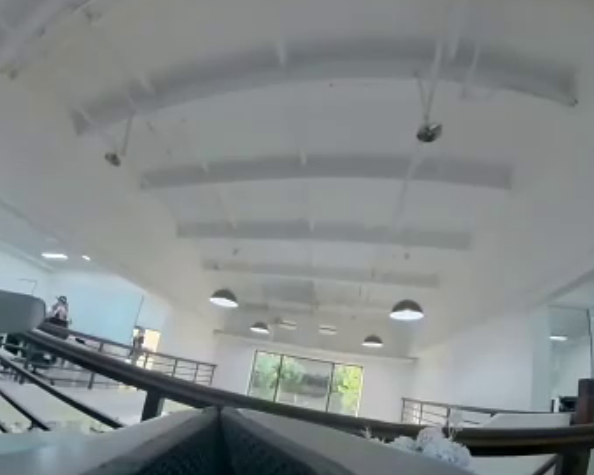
Query: The spot at [148, 414] vs the spot at [76, 241]: is the first one nearer the camera? True or false?
Result: true
Query: Judge whether the spot at [14, 163] lies more than 16 feet away from the camera. True or false?
Result: false
Query: Tell me which of the spot at [134, 258] and the spot at [263, 99] is more distant from the lens.
Result: spot at [134, 258]
Query: How far from the camera would you say the spot at [253, 183] is, in feet?
Result: 12.3
Query: Measure the spot at [134, 258] to the spot at [148, 414], straight line. [feet]
Result: 14.7
Query: distance from camera to the spot at [360, 106], in feet?
Result: 8.9
Query: What's the distance between the spot at [76, 241] and the spot at [14, 163], in feet?
Result: 5.2
